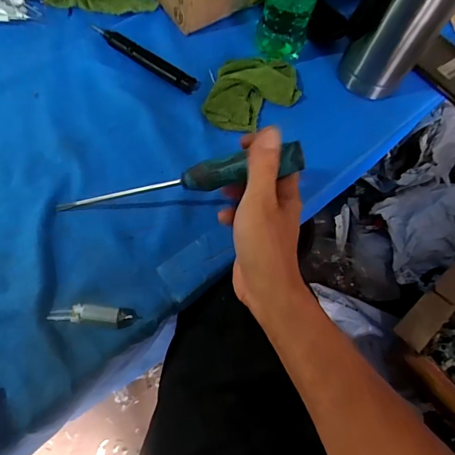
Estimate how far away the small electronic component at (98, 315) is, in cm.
36.4
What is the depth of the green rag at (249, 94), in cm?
47.7
